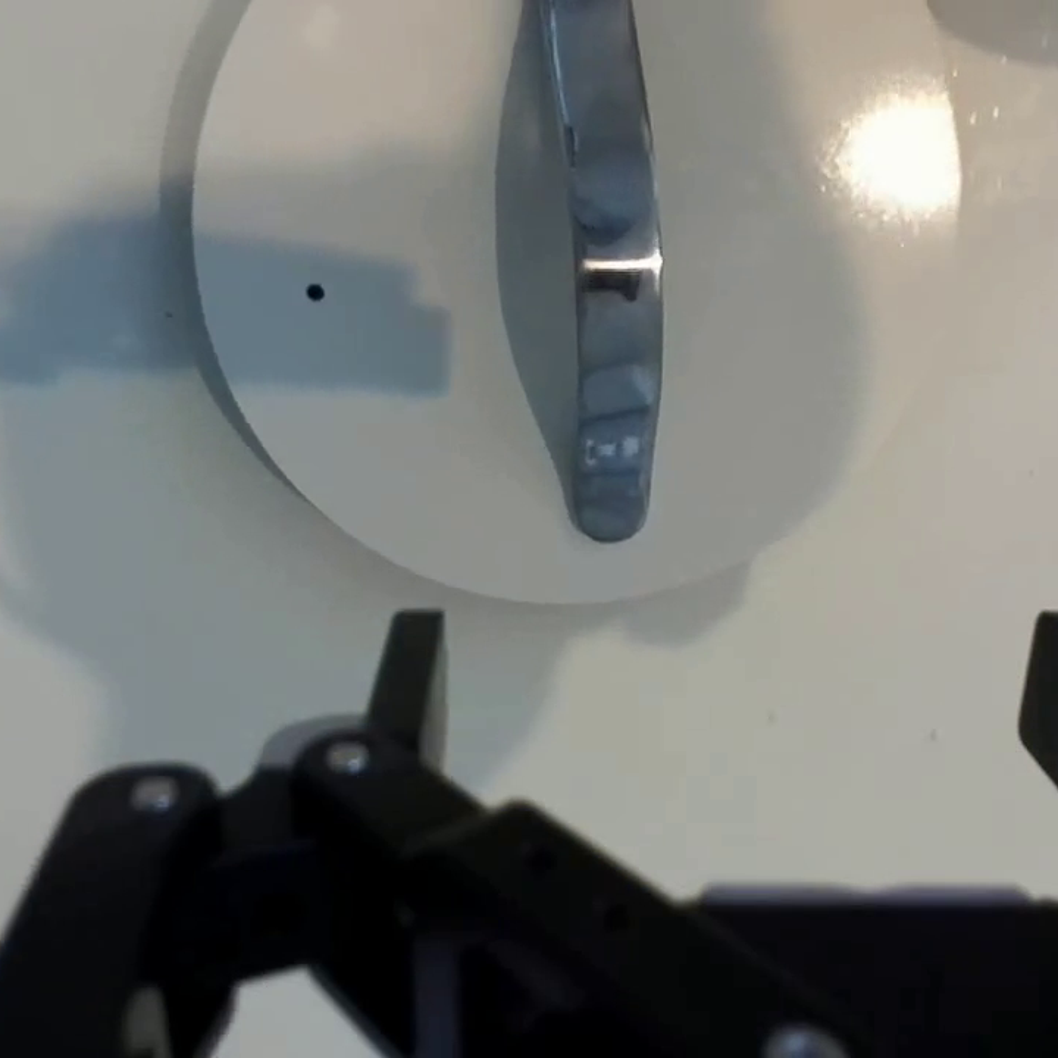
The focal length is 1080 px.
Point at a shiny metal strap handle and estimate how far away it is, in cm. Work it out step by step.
Pixel: (597, 83)
Opposite edges: (577, 271), (662, 265)
Apparent size = √((662 - 577)² + (271 - 265)²) = 85 px
True size ≈ 2.1 cm
Distance = focal length · true size / apparent size = 1080 · 2.1 / 85 = 26.7 cm
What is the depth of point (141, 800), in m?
0.105
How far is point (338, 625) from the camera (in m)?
0.340
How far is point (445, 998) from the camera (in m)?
0.098
